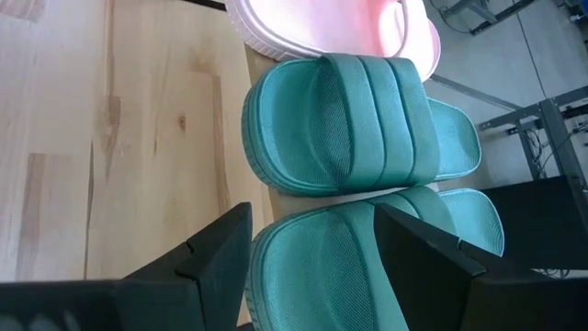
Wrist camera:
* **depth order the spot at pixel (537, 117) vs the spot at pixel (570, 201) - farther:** The spot at pixel (537, 117).
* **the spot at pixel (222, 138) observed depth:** 13.9 inches.
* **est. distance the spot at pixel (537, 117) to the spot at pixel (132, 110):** 126.3 inches.
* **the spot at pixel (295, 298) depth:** 6.2 inches.
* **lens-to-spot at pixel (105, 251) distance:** 10.4 inches.
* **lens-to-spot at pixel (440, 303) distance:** 2.7 inches.
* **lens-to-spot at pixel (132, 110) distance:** 12.1 inches.
